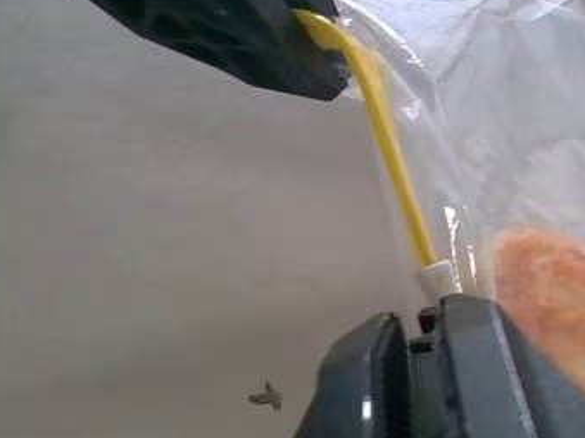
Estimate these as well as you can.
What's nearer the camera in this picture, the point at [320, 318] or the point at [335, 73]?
The point at [335, 73] is closest.
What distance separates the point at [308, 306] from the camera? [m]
It's roughly 0.192 m from the lens.
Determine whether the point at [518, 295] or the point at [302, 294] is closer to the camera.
The point at [518, 295] is the nearer one.
